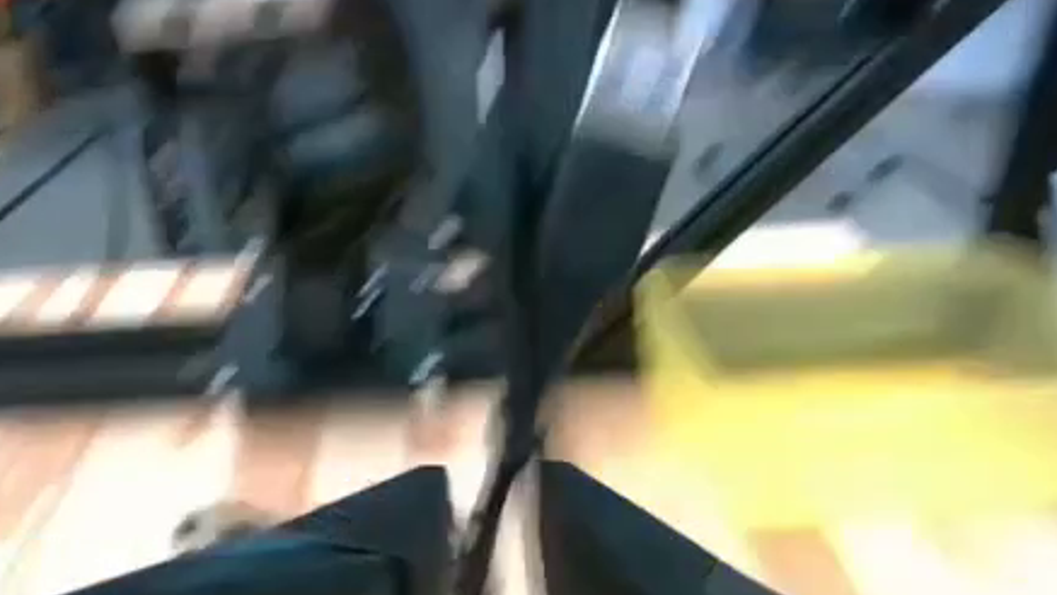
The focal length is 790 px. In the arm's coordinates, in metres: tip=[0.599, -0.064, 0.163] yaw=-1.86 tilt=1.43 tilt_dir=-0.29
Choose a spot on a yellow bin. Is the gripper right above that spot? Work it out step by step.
Yellow bin: pixel (888, 364)
Where the gripper would land: below the image
Offset right in the image: about 0.225 m
Offset up in the image: about 0.266 m
Image right, in the arm's axes = (cos(yaw), sin(yaw)) = (cos(-1.86), sin(-1.86)) = (-0.285, -0.958)
Image up, in the arm's axes = (-sin(yaw), cos(yaw)) = (0.958, -0.285)
Move = offset right * image right + offset up * image up = 0.225 * (-0.285, -0.958) + 0.266 * (0.958, -0.285) = (0.191, -0.291) m
Goal = tip + move = (0.599, -0.064) + (0.191, -0.291) = (0.790, -0.355) m
Length of the move = sqrt(0.191^2 + (-0.291)^2) = 0.348 m
Lined up (within 0.02 m)? 0.348 >= 0.02, so no
